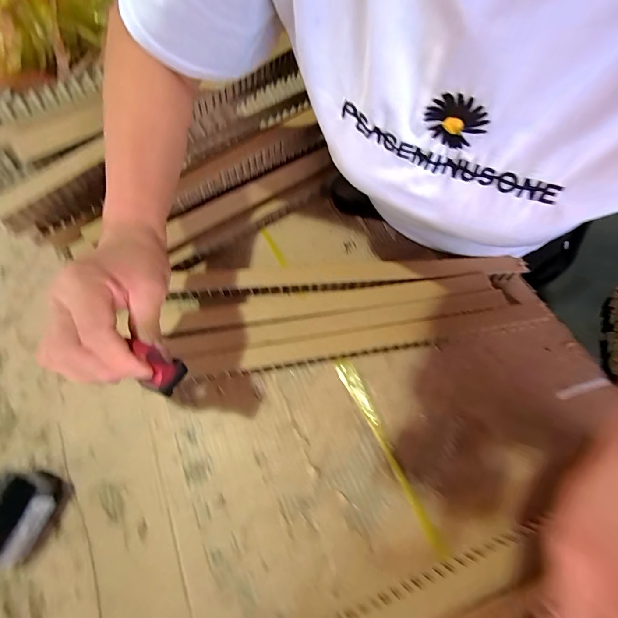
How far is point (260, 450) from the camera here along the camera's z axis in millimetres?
353

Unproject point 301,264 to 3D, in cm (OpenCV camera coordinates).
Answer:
(-1.0, -6.2, 44.5)

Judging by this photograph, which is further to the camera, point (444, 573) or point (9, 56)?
point (9, 56)

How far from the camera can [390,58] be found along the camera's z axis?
201 millimetres

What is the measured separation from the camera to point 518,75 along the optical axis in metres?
0.170

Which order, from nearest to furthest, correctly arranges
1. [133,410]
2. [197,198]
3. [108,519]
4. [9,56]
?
[108,519] < [133,410] < [197,198] < [9,56]

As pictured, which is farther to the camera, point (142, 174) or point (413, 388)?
point (413, 388)

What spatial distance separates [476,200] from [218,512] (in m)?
0.380

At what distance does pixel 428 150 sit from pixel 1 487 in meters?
0.502

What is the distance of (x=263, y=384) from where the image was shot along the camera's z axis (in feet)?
1.256

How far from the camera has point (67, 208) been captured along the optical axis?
0.403 m

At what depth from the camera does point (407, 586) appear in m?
0.290

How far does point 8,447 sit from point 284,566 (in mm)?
327

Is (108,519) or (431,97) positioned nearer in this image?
(431,97)

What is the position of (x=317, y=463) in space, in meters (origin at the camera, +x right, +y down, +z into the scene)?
(0.010, 0.169, 0.345)

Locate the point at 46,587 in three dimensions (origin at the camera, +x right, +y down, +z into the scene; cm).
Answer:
(-24.8, 26.3, 30.1)

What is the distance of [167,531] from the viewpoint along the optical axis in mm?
320

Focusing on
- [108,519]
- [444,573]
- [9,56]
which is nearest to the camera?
[444,573]

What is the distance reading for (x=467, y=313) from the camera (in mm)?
394

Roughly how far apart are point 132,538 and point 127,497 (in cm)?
3.8

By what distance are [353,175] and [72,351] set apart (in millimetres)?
274

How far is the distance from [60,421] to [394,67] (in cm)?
46.9

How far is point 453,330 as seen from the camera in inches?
15.32
